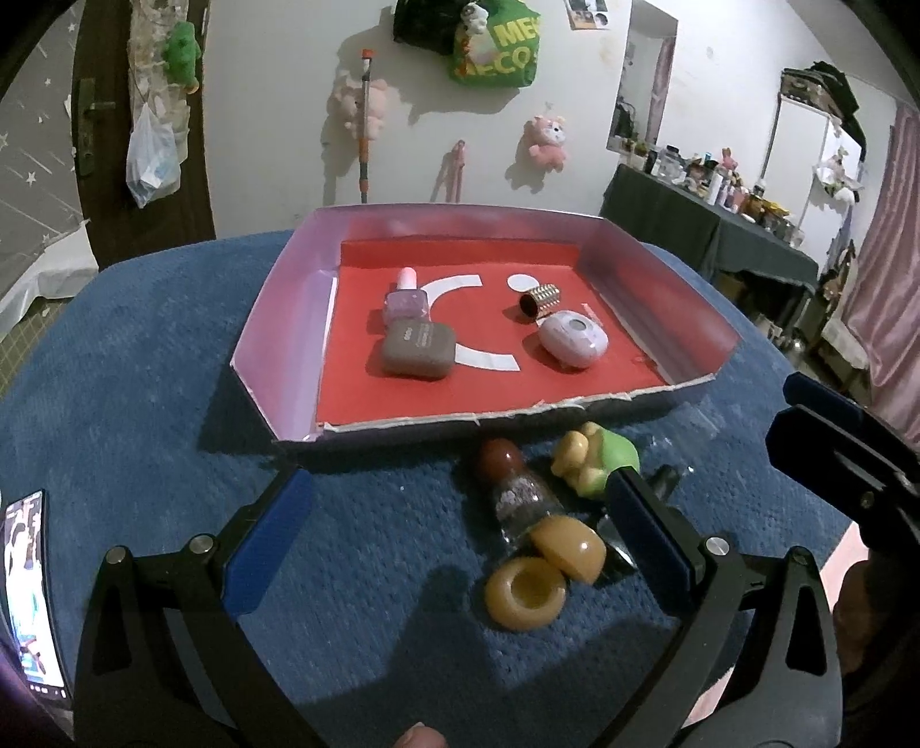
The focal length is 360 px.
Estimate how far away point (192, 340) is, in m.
0.239
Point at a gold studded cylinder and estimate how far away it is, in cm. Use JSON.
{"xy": [538, 302], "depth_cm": 28.7}
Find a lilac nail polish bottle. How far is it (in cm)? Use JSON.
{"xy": [407, 302], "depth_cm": 26.9}
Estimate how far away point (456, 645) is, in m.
0.118
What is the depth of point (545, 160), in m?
1.250
